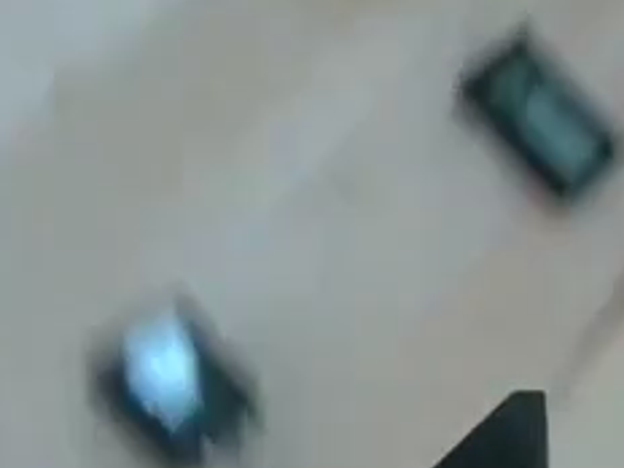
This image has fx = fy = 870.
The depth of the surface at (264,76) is 32cm.
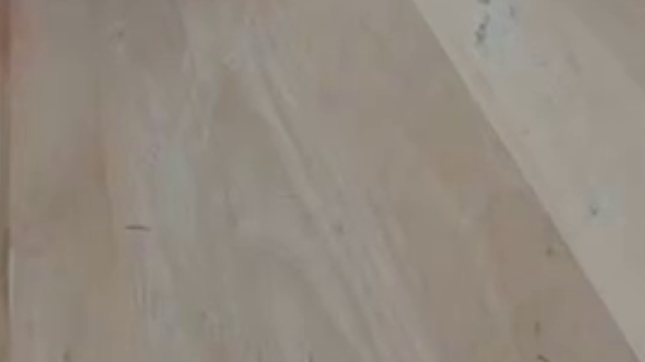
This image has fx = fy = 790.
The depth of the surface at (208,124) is 32cm.
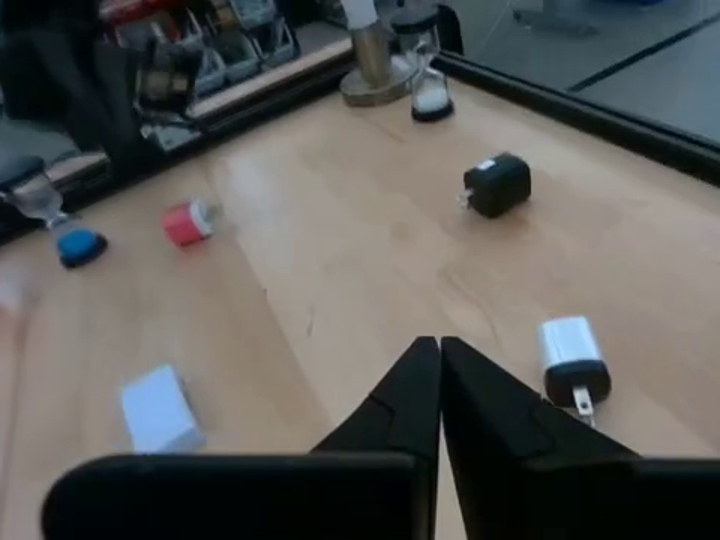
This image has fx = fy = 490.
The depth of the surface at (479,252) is 34cm.
